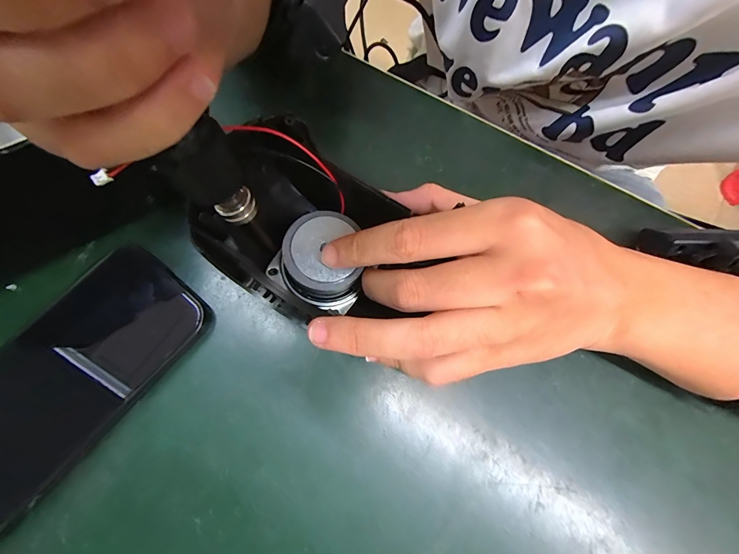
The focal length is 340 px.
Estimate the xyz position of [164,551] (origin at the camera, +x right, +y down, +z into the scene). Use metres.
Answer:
(-0.107, 0.143, 0.176)

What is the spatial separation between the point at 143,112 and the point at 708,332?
23.9 centimetres

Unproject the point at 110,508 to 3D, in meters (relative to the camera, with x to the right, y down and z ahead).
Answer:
(-0.139, 0.124, 0.182)

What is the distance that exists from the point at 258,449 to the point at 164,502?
0.178 ft

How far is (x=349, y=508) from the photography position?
0.182 meters

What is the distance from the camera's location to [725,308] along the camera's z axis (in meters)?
0.160

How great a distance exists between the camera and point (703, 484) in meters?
0.190

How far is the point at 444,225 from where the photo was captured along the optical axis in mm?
136

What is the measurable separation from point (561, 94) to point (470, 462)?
10.93 inches

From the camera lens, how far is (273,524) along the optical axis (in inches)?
7.11

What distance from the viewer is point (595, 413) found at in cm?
20.5

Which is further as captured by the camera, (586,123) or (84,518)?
(586,123)

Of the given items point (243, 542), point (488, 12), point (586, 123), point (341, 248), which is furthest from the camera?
point (586, 123)

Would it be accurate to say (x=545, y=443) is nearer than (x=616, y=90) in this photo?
Yes

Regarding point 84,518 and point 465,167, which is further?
point 465,167

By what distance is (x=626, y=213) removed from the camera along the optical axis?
0.784 feet

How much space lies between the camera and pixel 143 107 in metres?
0.085

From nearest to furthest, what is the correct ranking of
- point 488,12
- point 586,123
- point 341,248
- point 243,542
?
1. point 341,248
2. point 243,542
3. point 488,12
4. point 586,123

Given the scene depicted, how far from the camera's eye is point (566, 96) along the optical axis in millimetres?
265

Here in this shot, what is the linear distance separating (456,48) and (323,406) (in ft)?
0.909

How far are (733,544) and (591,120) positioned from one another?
0.268 metres

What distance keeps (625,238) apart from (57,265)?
0.382 metres

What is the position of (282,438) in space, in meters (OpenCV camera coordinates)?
(-0.050, 0.093, 0.194)
